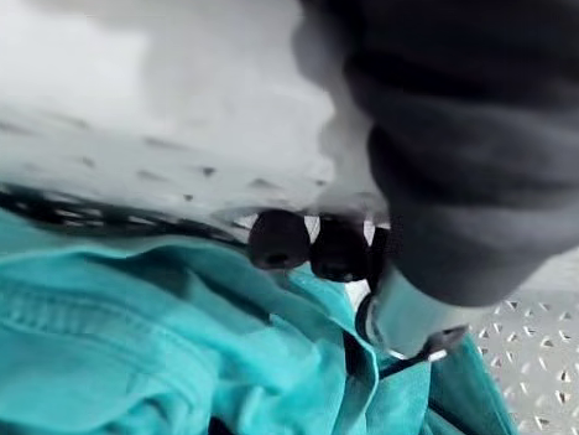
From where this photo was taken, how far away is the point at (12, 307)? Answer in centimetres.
11.6 cm.

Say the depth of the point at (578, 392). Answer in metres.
0.164 m.

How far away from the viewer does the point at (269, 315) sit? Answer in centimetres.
14.1 cm.

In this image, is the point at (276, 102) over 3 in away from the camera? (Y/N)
N.

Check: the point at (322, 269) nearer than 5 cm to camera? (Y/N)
N.

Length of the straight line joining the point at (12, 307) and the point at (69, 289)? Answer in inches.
0.6 in.

